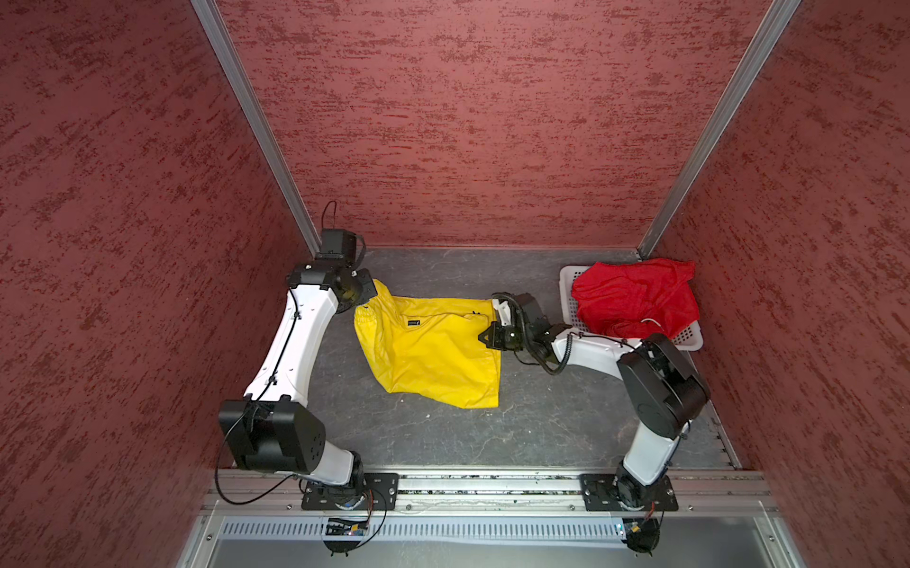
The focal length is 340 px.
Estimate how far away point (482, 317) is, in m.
1.024
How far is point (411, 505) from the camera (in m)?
0.742
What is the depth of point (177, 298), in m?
0.668
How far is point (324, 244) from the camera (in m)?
0.614
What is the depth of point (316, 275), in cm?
54.0
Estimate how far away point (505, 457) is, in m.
0.803
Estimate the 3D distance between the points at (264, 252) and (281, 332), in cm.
58.6
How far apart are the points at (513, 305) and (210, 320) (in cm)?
66.8
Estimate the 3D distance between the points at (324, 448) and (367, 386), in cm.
42.4
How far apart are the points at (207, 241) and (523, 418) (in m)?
0.836
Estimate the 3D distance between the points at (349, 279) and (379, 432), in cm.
44.2
